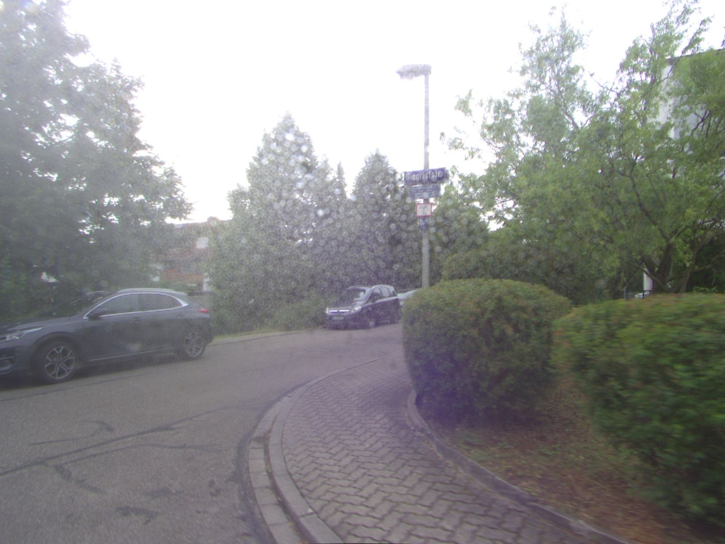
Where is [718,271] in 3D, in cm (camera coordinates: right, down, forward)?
(799, -2, 1008)

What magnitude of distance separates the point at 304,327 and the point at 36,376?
10.1 metres

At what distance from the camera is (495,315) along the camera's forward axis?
14.4ft

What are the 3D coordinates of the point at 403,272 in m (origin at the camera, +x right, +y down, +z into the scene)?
(2.63, 0.05, 28.36)

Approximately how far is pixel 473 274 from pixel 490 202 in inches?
62.5

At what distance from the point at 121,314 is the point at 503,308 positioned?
6809mm

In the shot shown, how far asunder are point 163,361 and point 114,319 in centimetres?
182

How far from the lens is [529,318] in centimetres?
419

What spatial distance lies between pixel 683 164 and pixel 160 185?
41.3 ft

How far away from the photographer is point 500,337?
4248 millimetres

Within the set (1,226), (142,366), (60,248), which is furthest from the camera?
(60,248)

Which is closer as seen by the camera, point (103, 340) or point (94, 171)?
point (103, 340)

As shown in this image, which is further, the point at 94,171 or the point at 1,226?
the point at 94,171

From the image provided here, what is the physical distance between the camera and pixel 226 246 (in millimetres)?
22799

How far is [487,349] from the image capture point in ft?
13.5

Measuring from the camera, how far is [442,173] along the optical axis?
6581mm

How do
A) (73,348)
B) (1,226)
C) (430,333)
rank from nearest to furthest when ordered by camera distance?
1. (430,333)
2. (73,348)
3. (1,226)

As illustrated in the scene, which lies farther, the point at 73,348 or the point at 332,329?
the point at 332,329

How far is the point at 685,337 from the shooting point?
7.61 ft

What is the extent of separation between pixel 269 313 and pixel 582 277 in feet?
52.7

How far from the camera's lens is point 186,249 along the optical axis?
13925 mm

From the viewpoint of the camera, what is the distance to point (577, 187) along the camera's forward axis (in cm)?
767

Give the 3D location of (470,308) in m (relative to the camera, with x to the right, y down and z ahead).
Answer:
(1.03, 0.34, 4.25)
